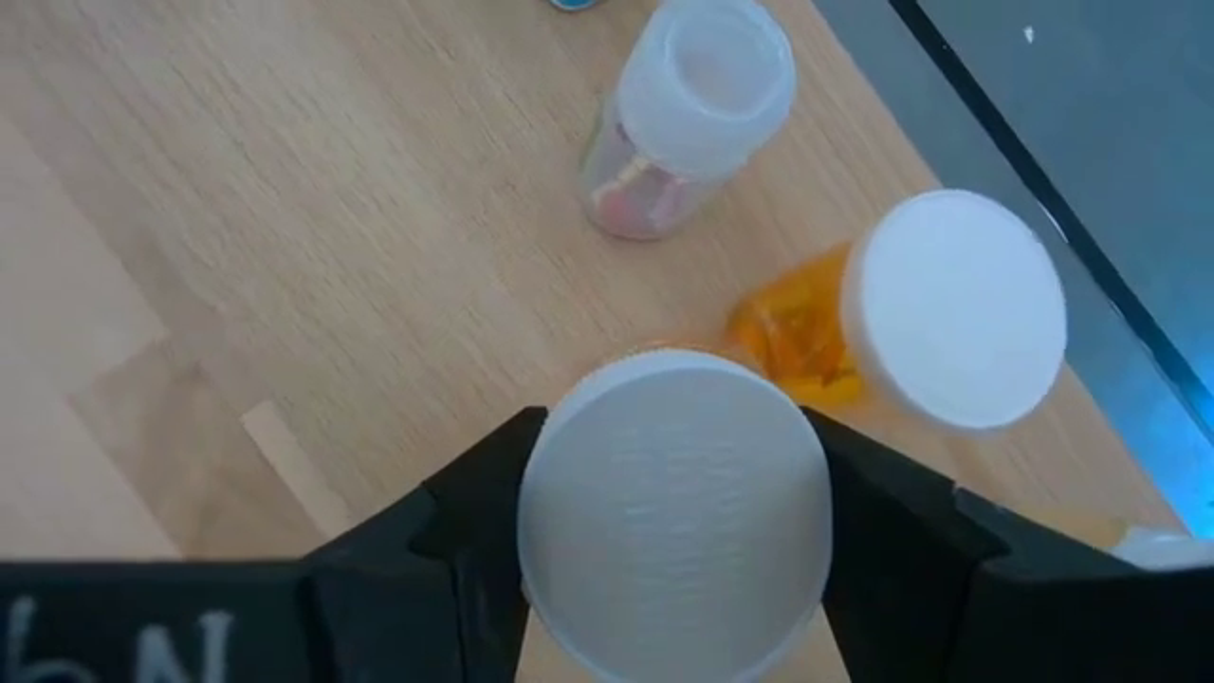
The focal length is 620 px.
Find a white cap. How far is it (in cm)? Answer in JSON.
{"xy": [674, 496], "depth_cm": 8.4}
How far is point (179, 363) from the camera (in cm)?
27.1
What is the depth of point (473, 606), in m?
0.07
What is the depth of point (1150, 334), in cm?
154.5
